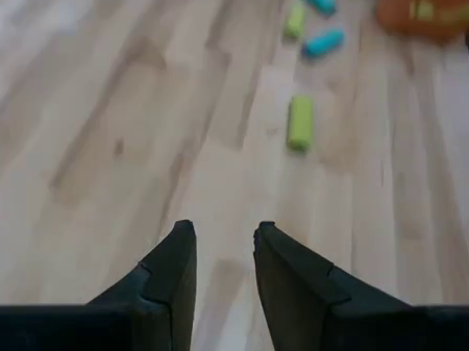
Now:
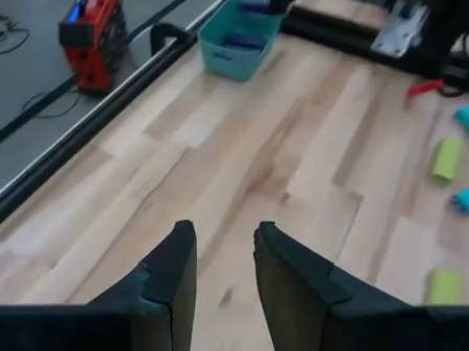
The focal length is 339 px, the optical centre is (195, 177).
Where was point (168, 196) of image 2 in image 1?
[43, 73]
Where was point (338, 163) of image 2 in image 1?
[207, 31]
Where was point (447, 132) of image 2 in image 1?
[294, 3]
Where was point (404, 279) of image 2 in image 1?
[272, 110]
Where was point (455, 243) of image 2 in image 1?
[307, 79]
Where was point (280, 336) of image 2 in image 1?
on the gripper
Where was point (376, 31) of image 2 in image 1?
out of view
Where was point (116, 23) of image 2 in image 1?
out of view
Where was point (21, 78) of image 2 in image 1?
out of view
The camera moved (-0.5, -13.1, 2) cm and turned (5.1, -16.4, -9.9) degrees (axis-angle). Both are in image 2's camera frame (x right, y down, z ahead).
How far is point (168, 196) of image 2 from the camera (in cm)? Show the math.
In image 1: (43, 73)
Lens distortion: small
Corrected for the turn = (43, 73) rotated by (-5.1, 16.4, 9.9) degrees = (166, 97)
Disparity in y = 97 − 196 = -99 px
Pixels from centre = 97 − 177 = -80 px
Depth = (focal length × move down − pixels from centre × move ahead) ÷ disparity = (339 × (-13.1) − (-80) × 2) ÷ (-99) = (-4440.9 − (-160)) ÷ (-99) = -4280.9 ÷ (-99) = 43.2 cm
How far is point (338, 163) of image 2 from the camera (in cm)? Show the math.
In image 1: (207, 31)
Lens distortion: small
Corrected for the turn = (207, 31) rotated by (-5.1, 16.4, 9.9) degrees = (329, 71)
Disparity in y = 71 − 163 = -92 px
Pixels from centre = 71 − 177 = -106 px
Depth = (focal length × move down − pixels from centre × move ahead) ÷ disparity = (339 × (-13.1) − (-106) × 2) ÷ (-92) = (-4440.9 − (-212)) ÷ (-92) = -4228.9 ÷ (-92) = 46.0 cm
